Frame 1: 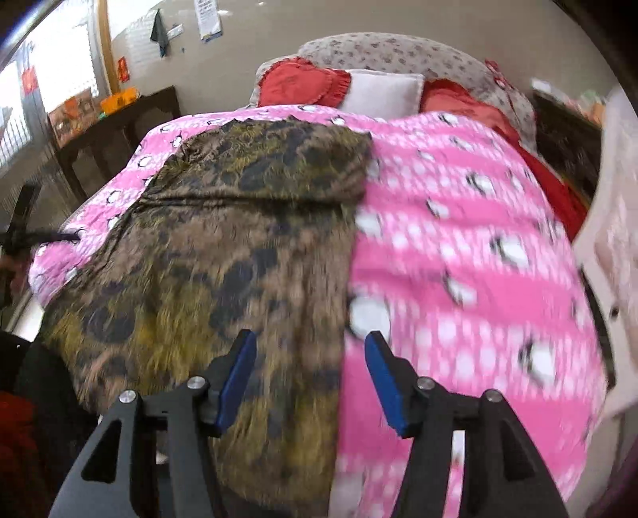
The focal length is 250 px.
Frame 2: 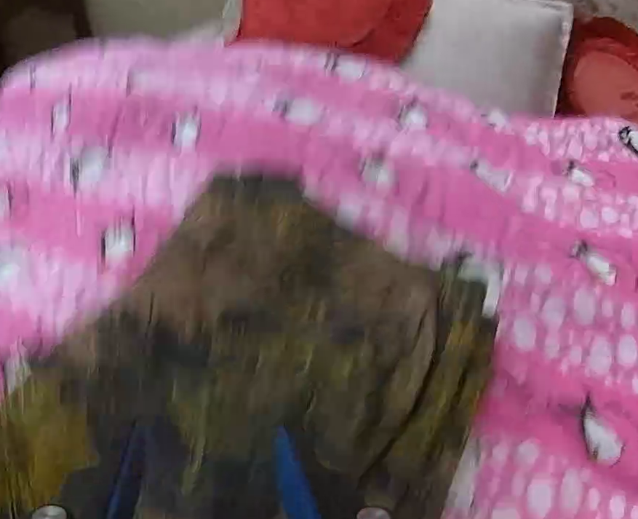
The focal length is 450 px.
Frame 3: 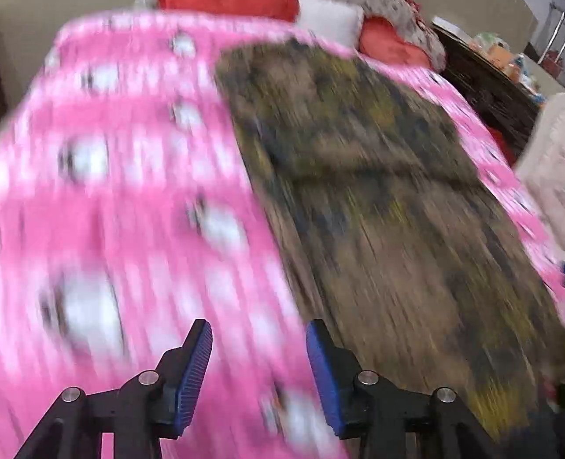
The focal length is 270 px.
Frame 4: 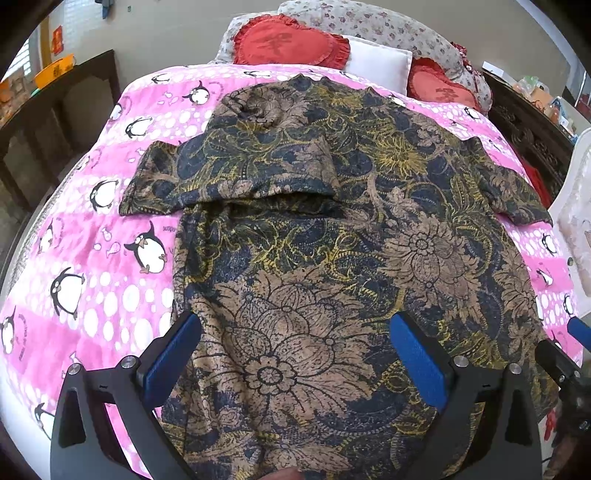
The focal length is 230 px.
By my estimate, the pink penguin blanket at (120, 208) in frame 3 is 165 mm from the camera.
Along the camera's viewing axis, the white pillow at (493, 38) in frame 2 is 683 mm out.
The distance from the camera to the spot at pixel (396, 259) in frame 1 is 262 mm.
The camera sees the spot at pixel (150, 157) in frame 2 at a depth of 403 mm.
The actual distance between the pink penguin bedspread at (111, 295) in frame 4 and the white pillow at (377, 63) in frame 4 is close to 962 mm.
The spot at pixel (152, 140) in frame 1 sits 536 mm from the camera.
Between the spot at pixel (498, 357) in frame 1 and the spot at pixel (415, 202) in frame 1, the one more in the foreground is the spot at pixel (498, 357) in frame 1.
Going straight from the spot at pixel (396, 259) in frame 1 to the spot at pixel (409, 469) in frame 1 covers 239 mm.
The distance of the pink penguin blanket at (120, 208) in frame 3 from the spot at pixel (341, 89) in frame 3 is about 323 mm.
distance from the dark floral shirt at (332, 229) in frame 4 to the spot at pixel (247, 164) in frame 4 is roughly 106 mm
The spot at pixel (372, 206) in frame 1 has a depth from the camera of 325 mm.
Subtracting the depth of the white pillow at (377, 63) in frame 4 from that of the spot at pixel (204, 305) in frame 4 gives -435 mm.
